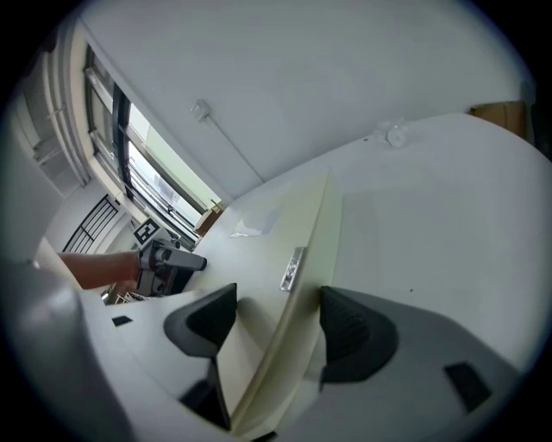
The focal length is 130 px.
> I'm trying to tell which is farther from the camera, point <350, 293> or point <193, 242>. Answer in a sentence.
Point <193, 242> is further away.
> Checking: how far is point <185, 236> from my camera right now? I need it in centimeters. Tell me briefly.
Looks like 254.0 cm.
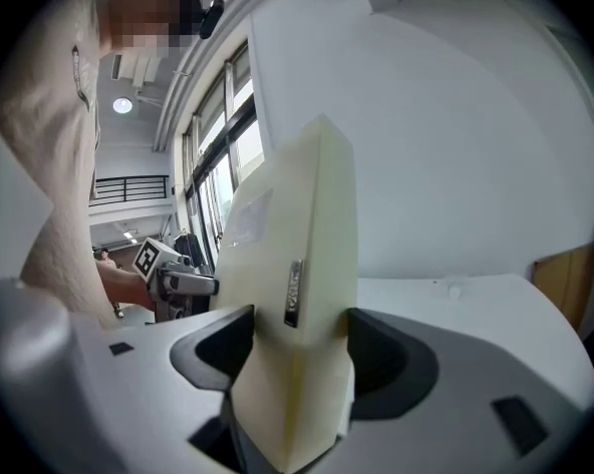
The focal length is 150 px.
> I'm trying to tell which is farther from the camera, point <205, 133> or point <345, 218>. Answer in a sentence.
Point <205, 133> is further away.
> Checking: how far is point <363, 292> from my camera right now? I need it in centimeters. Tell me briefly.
Looks like 58.8 cm.
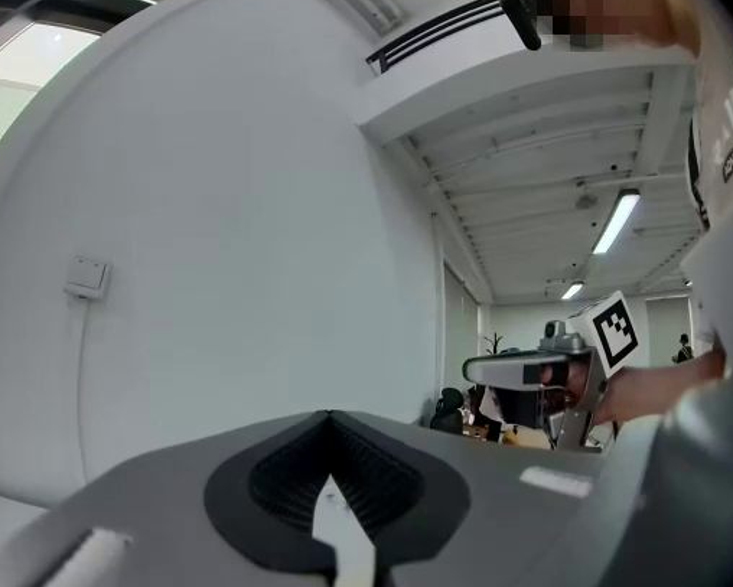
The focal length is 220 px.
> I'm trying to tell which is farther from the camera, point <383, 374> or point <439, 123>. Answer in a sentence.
Point <439, 123> is further away.
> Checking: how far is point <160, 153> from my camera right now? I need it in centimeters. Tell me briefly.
Looks like 34.2 cm.
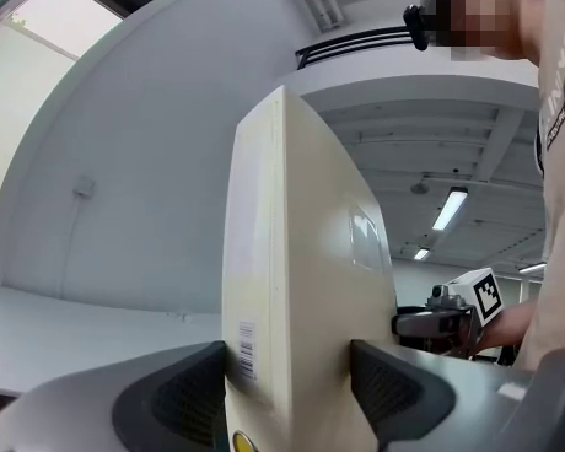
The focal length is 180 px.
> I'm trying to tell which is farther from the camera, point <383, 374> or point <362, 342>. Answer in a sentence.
Point <362, 342> is further away.
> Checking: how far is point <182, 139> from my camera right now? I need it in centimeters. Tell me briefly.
Looks like 101.1 cm.
